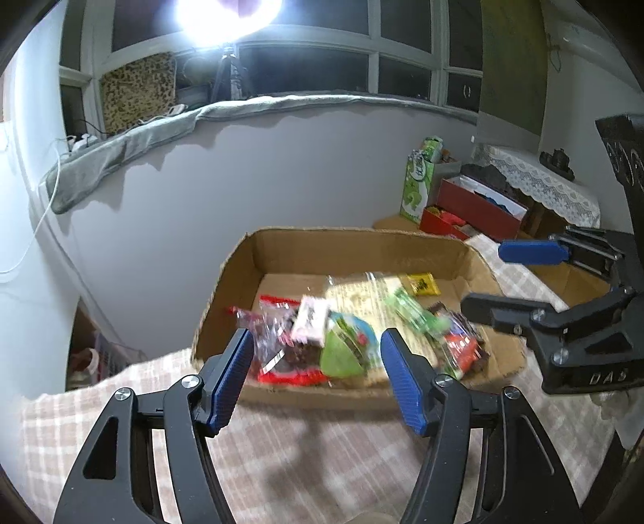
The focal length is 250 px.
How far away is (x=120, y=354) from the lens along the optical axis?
58.8 centimetres

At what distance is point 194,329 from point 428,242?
0.716m

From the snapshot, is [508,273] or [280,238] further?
[508,273]

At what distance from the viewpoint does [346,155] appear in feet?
2.104

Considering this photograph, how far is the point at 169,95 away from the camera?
2.447ft

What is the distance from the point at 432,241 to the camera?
255mm

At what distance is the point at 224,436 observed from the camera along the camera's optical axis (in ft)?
0.518

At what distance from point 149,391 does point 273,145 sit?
54.3 cm

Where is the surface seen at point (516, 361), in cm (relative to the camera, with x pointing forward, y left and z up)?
(14.1, -16.0, -7.5)

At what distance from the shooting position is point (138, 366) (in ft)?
0.656

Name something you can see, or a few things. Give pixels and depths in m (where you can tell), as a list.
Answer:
- checked cloth (301,451): 0.153 m
- red-edged clear pack (278,346)
- red open box (474,206): 0.660 m
- towel-draped sill (120,148): 0.343 m
- shallow cardboard box (281,251): 0.278 m
- green carton (418,181): 0.772 m

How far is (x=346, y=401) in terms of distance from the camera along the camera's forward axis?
0.145 metres

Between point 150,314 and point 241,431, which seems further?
point 150,314

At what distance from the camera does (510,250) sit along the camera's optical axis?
0.448 feet

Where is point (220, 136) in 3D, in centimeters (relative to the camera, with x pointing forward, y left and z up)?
(45.7, 21.1, 28.7)

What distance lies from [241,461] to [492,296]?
0.206 m

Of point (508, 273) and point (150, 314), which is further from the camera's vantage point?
point (150, 314)

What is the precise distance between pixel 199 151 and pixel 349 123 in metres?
0.394
